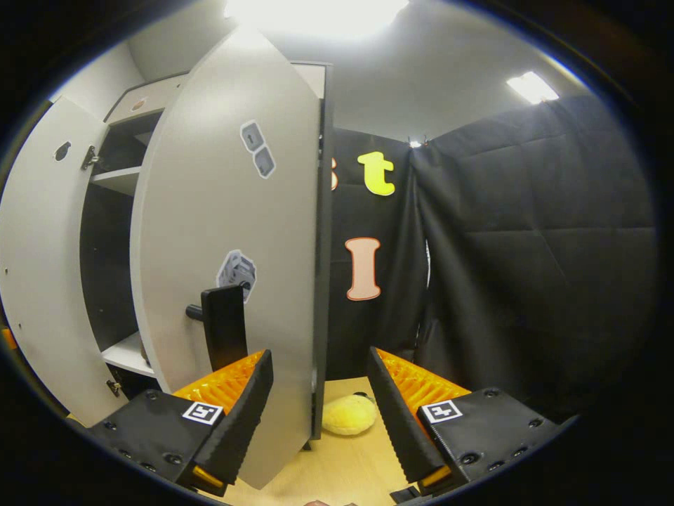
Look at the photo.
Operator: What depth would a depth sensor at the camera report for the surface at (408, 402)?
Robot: About 7.7 cm.
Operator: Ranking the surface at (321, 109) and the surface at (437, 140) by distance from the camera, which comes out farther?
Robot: The surface at (437, 140).
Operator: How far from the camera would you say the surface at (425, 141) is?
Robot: About 105.2 cm.
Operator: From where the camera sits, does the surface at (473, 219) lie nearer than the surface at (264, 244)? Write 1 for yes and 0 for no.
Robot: 0
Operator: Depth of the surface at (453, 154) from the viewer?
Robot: About 83.8 cm.
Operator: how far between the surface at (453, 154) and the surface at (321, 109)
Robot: About 80.5 cm.
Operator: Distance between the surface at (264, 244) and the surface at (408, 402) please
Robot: About 19.6 cm.
